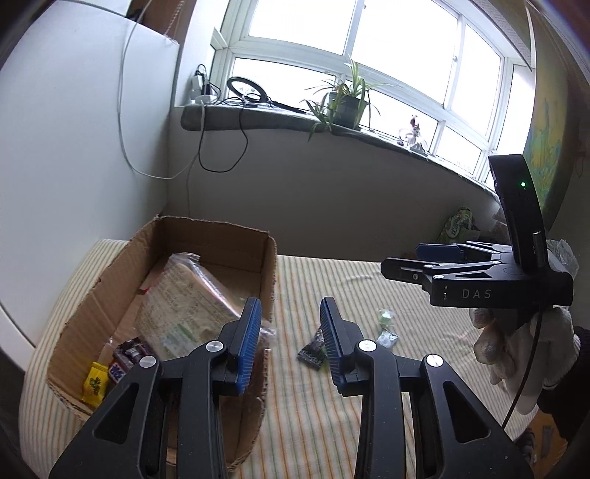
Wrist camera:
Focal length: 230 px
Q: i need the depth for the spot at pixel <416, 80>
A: roughly 1120 mm
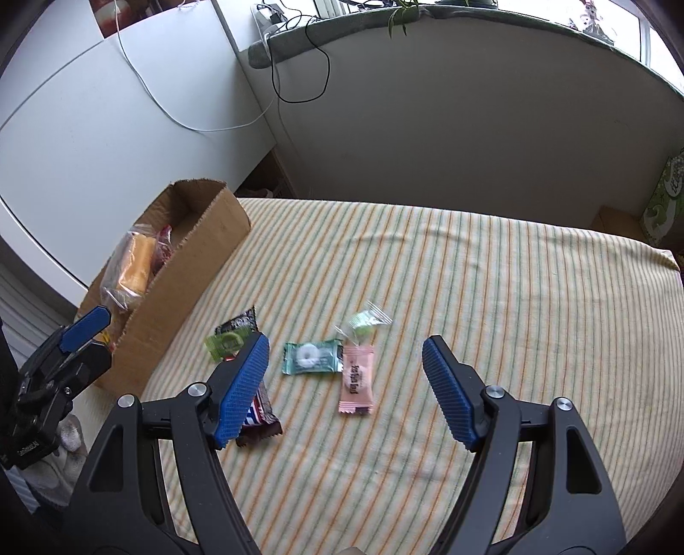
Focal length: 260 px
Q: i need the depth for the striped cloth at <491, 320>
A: roughly 167 mm
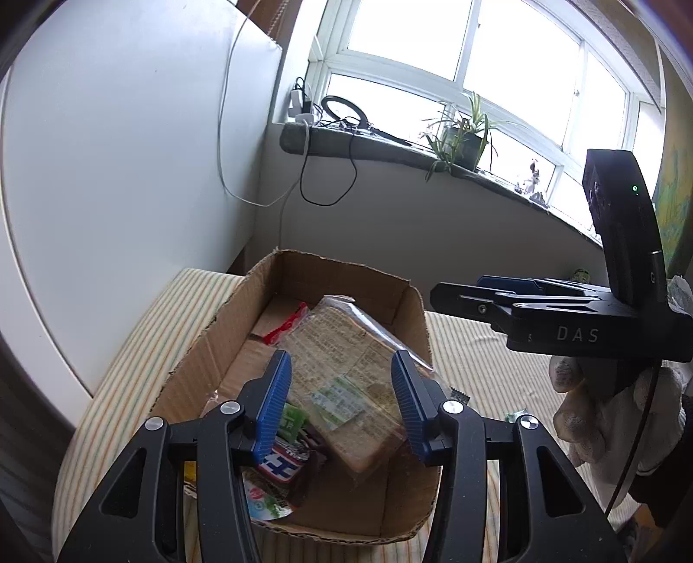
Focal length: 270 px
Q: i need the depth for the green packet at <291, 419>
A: roughly 154 mm
